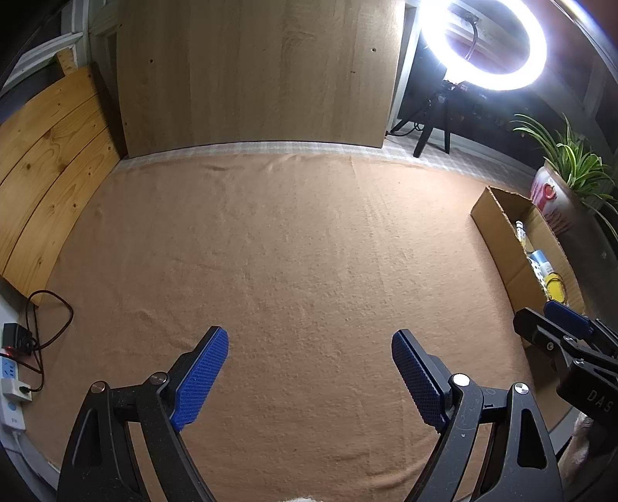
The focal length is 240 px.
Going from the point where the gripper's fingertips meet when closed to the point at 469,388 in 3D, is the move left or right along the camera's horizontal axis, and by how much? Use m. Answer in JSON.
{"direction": "right", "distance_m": 0.055}

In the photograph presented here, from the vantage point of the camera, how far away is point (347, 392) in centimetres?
18.7

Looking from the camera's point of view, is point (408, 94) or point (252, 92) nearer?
point (252, 92)

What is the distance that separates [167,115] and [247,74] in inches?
6.90

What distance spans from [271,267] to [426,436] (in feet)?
0.786

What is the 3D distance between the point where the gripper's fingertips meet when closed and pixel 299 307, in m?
0.101

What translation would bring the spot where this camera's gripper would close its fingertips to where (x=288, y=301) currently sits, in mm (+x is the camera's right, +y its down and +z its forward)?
(-21, 3, 103)

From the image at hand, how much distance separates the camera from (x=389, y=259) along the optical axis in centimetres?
27.3

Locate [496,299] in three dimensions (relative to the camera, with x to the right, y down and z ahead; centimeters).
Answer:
(25.8, 5.1, 25.3)

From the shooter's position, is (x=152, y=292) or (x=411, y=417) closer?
(x=411, y=417)

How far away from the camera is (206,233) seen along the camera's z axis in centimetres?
27.3

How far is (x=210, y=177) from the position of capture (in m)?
0.333

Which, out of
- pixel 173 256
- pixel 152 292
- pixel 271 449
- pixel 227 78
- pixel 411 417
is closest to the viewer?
pixel 271 449

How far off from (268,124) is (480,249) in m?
0.428

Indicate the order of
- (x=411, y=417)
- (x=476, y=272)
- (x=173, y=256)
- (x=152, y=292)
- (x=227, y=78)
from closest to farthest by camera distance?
(x=411, y=417)
(x=152, y=292)
(x=173, y=256)
(x=476, y=272)
(x=227, y=78)

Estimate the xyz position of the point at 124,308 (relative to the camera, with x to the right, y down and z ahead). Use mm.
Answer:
(-210, 51, 205)

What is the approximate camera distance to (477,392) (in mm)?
57

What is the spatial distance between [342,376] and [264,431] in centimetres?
8.6

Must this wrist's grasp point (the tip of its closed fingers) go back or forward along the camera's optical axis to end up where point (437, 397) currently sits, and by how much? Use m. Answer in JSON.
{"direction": "back", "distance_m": 0.068}

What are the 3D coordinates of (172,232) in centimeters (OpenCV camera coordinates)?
(-17.8, -4.0, 27.0)

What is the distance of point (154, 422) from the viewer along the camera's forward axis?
4.5cm

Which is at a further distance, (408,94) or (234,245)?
(408,94)

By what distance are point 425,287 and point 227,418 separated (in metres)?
0.248

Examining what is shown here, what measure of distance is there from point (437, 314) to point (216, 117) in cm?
47.6

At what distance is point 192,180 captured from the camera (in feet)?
1.080

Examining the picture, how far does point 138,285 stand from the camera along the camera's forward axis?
22.3 centimetres

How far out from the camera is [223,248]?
0.262m
